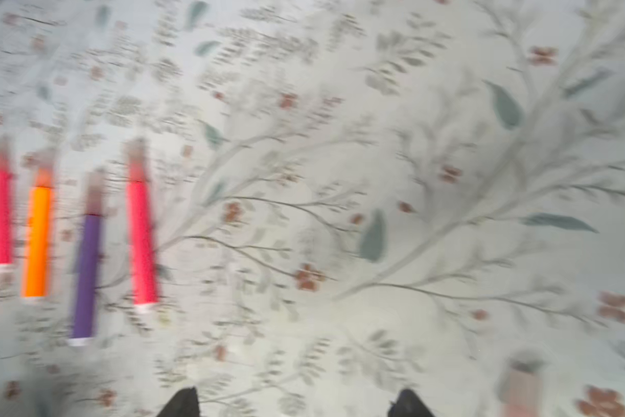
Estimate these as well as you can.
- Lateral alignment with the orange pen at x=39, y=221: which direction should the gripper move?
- Left.
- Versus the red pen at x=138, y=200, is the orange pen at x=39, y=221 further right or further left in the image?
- Left.
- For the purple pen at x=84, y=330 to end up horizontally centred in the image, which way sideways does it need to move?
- Right.
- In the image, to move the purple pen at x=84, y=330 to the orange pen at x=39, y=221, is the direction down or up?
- Up.
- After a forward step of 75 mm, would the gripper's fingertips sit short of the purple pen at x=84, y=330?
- Yes.
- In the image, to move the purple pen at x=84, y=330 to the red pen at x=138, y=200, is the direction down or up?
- Up.
